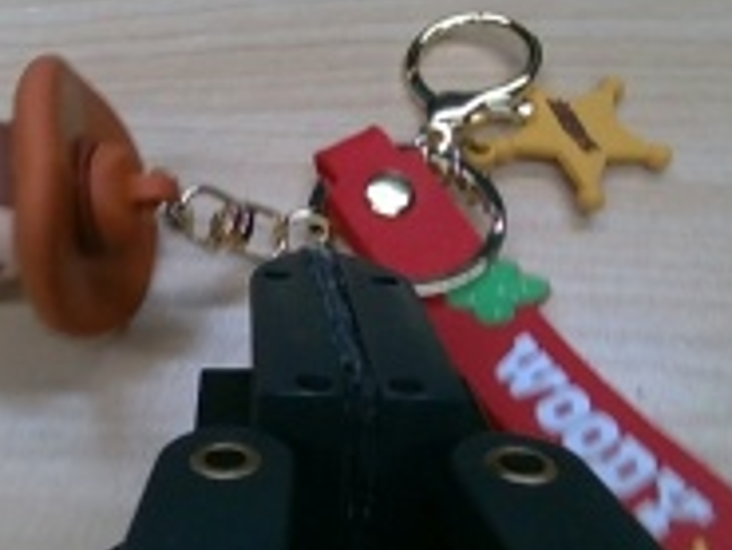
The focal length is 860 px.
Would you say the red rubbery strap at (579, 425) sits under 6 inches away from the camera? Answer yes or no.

yes

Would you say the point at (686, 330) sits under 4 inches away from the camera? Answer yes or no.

no

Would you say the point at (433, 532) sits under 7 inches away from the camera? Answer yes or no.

yes

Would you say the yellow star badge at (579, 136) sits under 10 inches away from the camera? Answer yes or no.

yes

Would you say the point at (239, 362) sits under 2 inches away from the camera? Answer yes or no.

no

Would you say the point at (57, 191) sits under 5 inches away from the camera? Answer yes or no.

yes

